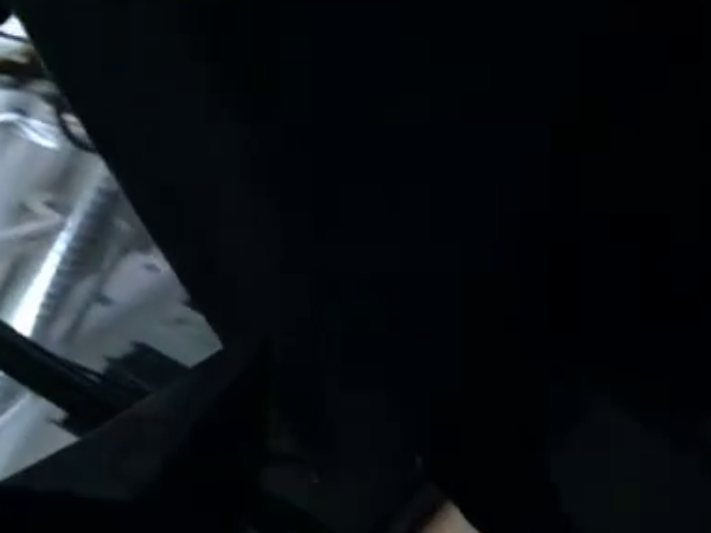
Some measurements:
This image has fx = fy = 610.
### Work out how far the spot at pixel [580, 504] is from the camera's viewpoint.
89 mm

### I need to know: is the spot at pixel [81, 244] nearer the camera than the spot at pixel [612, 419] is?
No

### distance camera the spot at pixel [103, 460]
62 mm

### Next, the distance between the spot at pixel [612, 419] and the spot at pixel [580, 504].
17 mm

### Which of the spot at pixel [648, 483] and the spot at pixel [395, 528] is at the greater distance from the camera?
The spot at pixel [395, 528]

